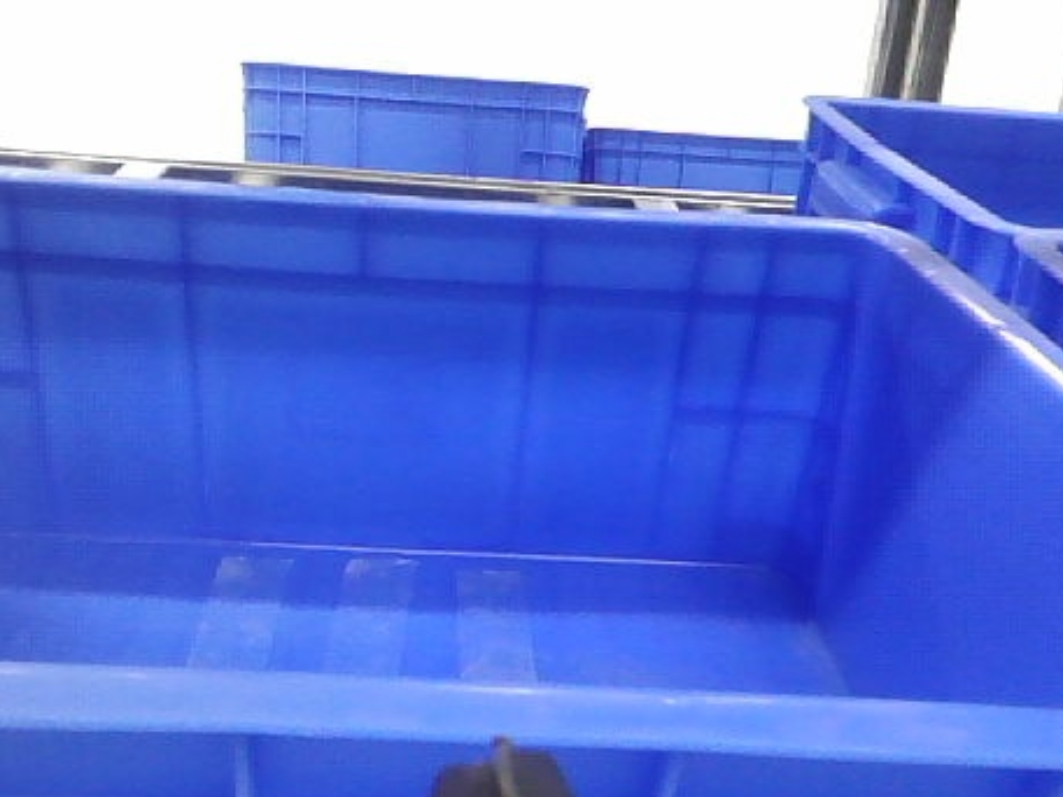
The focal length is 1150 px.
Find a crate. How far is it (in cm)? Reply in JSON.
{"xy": [308, 115], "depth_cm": 140.6}
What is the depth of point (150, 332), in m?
0.46
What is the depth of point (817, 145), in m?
0.71
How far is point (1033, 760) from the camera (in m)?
0.18
